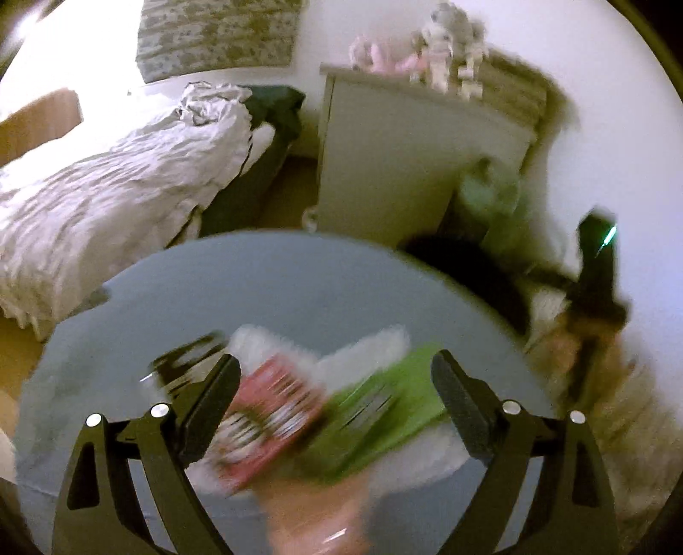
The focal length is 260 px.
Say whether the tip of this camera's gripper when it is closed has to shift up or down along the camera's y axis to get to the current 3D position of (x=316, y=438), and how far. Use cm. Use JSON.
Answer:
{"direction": "down", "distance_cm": 6.0}

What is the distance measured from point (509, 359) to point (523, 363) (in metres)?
0.023

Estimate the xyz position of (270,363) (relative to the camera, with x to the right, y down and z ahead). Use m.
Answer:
(-0.041, 0.049, 0.158)

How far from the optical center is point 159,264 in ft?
0.777

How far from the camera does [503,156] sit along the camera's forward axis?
54.1cm

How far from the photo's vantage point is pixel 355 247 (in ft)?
0.996

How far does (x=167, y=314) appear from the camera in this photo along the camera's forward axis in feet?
0.666

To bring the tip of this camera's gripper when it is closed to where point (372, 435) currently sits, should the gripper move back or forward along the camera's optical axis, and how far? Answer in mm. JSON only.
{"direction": "forward", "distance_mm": 27}

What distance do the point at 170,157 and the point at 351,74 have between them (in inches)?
20.69

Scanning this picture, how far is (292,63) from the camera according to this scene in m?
1.174

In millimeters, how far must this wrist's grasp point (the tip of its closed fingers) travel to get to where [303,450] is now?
71

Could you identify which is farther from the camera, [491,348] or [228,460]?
[491,348]

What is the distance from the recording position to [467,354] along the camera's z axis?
0.225m

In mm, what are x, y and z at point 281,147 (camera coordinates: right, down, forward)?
(-281, -716, 1220)

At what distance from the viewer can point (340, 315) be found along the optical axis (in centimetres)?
23.8

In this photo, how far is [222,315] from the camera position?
0.216m

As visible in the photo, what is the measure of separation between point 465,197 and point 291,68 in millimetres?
1439

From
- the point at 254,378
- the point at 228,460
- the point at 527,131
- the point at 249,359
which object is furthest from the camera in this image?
the point at 527,131

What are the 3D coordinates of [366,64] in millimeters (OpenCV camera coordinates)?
(172, -1250, 1094)

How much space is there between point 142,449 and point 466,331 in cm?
27.3

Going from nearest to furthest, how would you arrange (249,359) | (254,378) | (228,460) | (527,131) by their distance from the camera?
(228,460)
(254,378)
(249,359)
(527,131)

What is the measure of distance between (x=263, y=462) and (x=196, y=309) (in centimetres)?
15.1

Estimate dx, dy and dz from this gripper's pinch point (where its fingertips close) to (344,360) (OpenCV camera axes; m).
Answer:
(0.007, 0.027, 0.078)

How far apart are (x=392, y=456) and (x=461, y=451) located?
0.060 metres

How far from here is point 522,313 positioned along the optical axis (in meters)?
0.366

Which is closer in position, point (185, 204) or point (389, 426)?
point (389, 426)

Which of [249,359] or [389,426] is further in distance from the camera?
[249,359]
